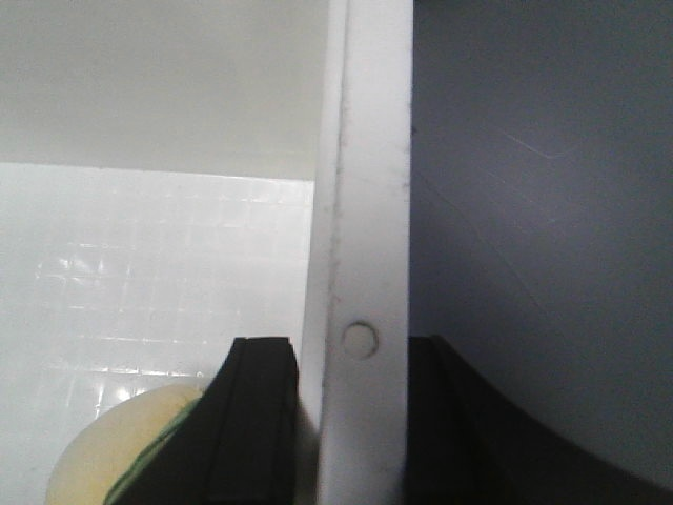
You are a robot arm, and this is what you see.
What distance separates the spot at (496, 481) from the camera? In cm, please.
6.7 cm
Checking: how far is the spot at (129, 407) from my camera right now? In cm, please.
27.2 cm
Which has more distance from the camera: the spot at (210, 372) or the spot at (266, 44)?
The spot at (210, 372)
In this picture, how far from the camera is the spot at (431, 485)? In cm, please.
7.3 cm
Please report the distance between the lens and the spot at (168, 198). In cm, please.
33.3 cm
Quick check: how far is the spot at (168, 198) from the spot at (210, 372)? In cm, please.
11.4 cm
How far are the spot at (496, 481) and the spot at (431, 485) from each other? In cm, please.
1.0 cm
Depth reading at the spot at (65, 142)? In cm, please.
31.8 cm
